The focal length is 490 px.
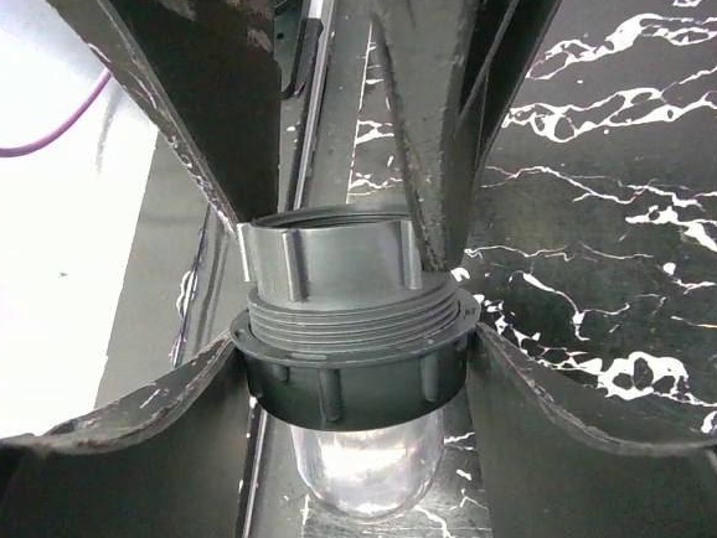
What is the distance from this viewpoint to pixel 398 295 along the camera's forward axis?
0.371 ft

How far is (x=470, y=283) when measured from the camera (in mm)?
293

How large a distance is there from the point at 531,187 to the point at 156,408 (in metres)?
0.267

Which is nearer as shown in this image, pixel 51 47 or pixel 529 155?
pixel 529 155

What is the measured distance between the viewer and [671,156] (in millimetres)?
280

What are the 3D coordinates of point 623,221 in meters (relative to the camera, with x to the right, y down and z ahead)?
(0.155, -0.028, 0.278)

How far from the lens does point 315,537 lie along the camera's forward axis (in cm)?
28.1

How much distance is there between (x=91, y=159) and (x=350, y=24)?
237 mm

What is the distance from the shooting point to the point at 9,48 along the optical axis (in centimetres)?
46.5

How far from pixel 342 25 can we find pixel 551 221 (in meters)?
0.222

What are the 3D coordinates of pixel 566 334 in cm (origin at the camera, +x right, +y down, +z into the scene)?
(11.8, 3.7, 27.2)

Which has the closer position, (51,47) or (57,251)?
(57,251)

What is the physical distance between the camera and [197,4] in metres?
0.110

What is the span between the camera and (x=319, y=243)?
0.110m

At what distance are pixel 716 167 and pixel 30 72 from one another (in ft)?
1.808

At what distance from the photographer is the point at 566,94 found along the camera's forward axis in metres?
0.307

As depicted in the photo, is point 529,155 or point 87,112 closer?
point 529,155
